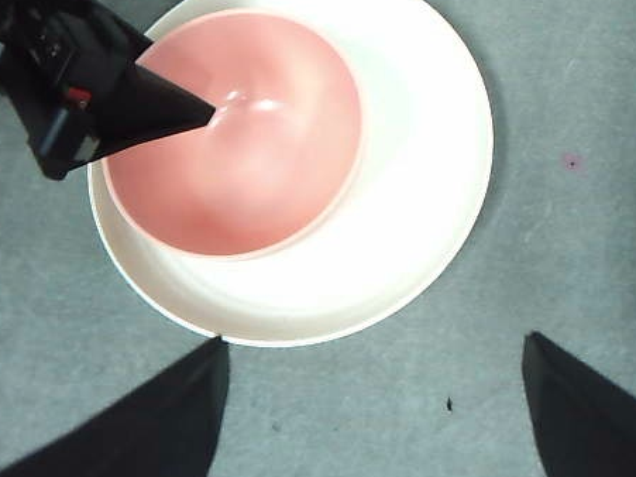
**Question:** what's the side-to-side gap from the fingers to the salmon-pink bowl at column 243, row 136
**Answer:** Left by 7 cm

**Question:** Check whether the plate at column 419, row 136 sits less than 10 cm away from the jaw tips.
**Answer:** No

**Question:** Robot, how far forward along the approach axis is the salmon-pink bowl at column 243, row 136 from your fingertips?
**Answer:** 23 cm

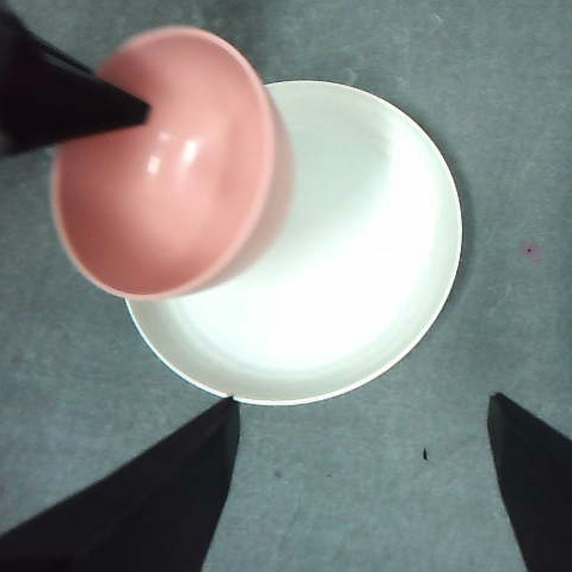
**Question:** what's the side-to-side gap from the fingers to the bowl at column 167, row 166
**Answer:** Left by 10 cm

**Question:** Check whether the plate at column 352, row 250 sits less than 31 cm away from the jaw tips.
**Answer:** Yes

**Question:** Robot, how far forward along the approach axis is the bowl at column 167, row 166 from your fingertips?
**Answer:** 17 cm

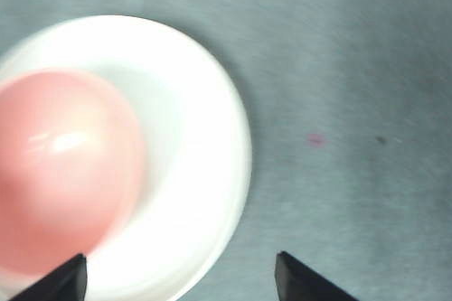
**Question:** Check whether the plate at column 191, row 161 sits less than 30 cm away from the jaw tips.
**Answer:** Yes

